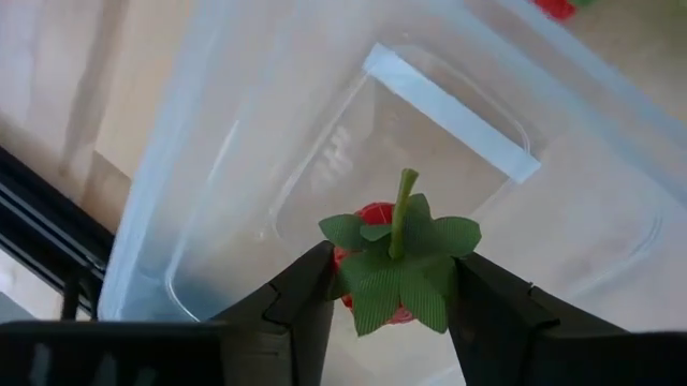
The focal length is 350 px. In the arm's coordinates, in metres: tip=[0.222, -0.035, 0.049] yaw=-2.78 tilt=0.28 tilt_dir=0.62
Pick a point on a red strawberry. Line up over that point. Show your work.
Red strawberry: pixel (389, 268)
Where the gripper would land: (379, 257)
Offset right in the picture ≈ 0.006 m
Offset up in the picture ≈ 0.011 m (measured parallel to the ground, though from here the point appears below the landing spot)
Picture right, in the arm's axes = (cos(yaw), sin(yaw)) = (cos(-2.78), sin(-2.78)) = (-0.935, -0.354)
Picture up, in the arm's axes = (-sin(yaw), cos(yaw)) = (0.354, -0.935)
Move = offset right · picture right + offset up · picture up = 0.006 · (-0.935, -0.354) + 0.011 · (0.354, -0.935) = (-0.002, -0.012) m
Goal = tip + move = (0.222, -0.035) + (-0.002, -0.012) = (0.220, -0.047) m
Length of the move = √((-0.002)² + (-0.012)²) = 0.012 m
Lined up before the move (within 0.02 m)? 0.012 < 0.02, so yes
